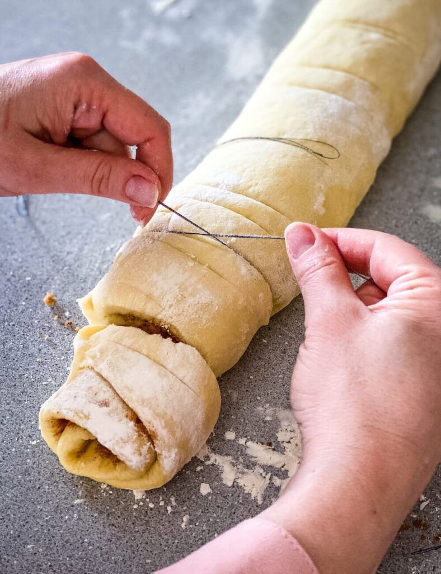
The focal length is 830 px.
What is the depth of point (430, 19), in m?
0.53
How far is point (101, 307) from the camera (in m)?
0.39
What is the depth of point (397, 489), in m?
0.33
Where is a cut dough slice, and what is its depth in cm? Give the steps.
Pixel: (131, 408)
Endpoints: (47, 440), (212, 374)
Size in pixels = √((212 - 47)² + (440 - 374)²) = 178 px
True size ≈ 7.8 cm
Distance from the camera = focal length × true size / size in pixels = 830 × 7.8 / 178 = 36.4 cm
